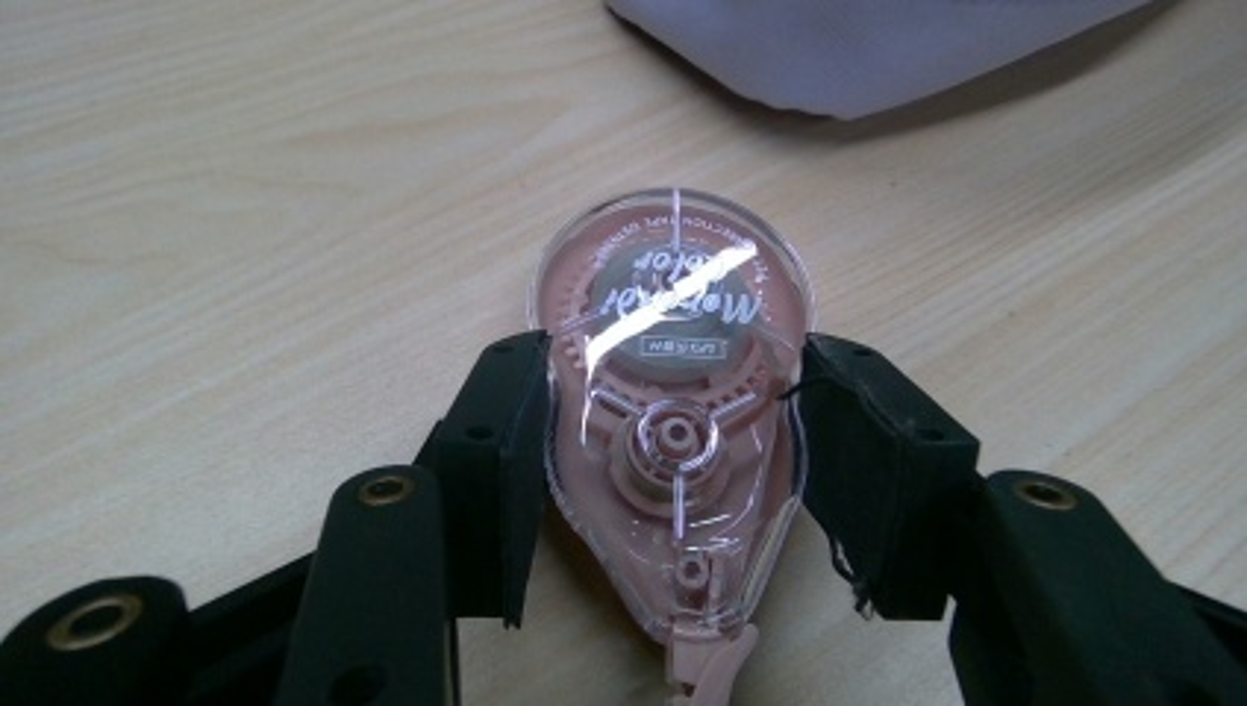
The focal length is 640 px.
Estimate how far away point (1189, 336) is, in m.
0.137
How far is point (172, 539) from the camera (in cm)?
10.5
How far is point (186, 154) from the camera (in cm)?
15.1
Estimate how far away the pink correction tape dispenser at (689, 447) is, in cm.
9.3
